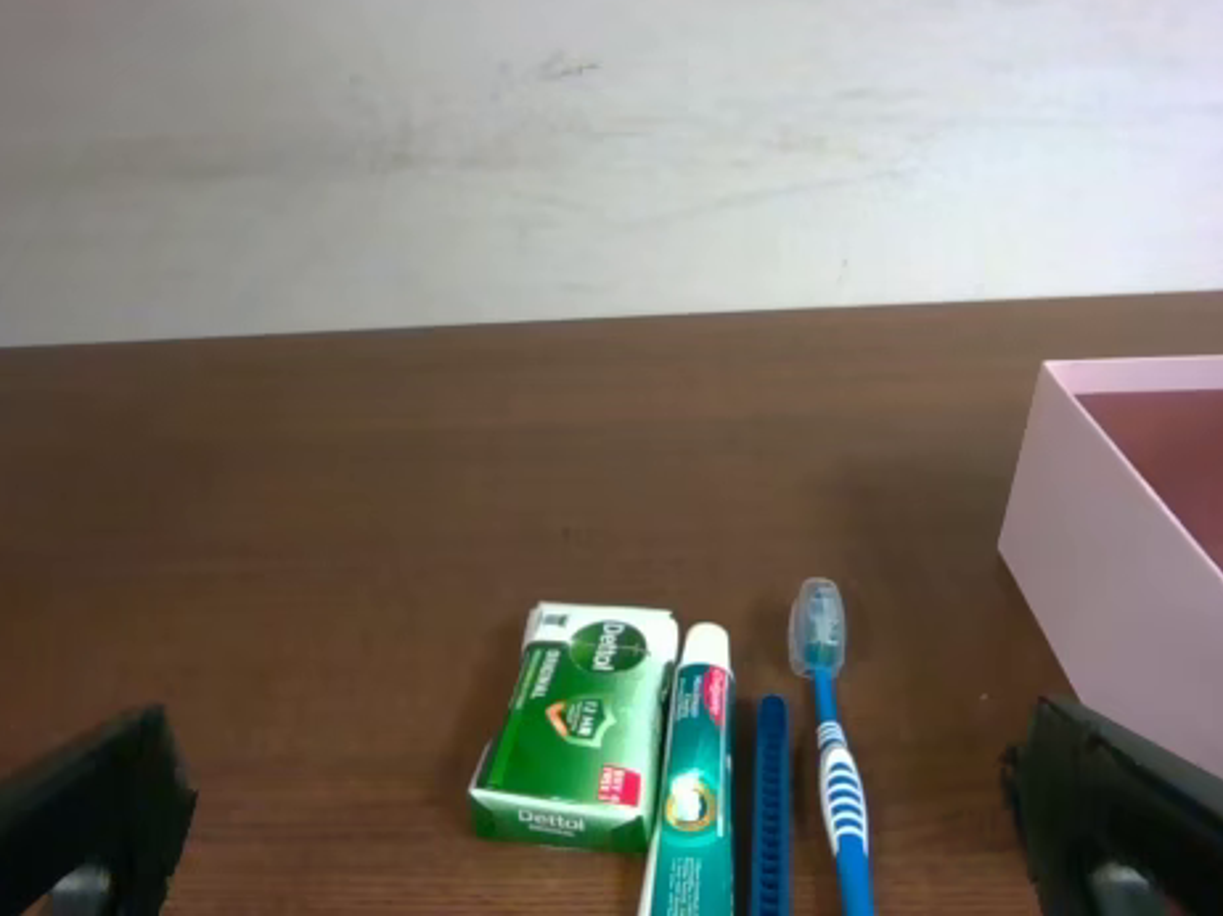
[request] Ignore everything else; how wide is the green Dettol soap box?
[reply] 5.1 cm
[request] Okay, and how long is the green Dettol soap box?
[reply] 8.4 cm
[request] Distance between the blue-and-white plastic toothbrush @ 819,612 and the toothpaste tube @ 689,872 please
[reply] 11.3 cm
